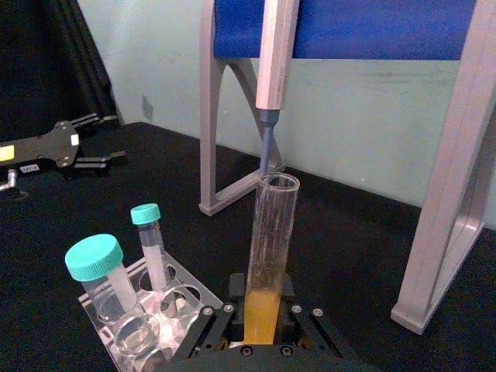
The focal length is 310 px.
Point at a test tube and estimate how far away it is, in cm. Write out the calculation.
Location: (271, 273)
Endpoints: (250, 255), (286, 261)
Span in the image = √((286 − 250)² + (261 − 255)²) = 36 px
Physical span ≈ 1.6 cm
Distance from the camera = focal length × physical span ÷ span in the image = 310 × 1.6 ÷ 36 = 13.8 cm
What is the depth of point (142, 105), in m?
0.861
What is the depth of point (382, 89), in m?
0.365
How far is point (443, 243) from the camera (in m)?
0.220
